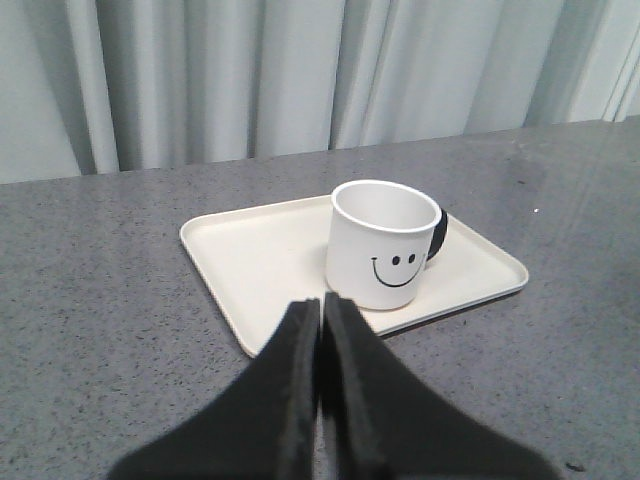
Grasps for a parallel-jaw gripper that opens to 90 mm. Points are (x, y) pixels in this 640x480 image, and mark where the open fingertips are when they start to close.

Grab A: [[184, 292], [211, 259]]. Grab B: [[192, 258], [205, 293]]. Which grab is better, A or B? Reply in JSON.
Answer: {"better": "A", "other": "too_narrow"}

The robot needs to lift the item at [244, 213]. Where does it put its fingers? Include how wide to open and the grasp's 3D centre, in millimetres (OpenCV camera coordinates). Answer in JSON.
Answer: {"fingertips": [[172, 234], [198, 240]], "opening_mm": 27, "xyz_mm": [-134, 19, 484]}

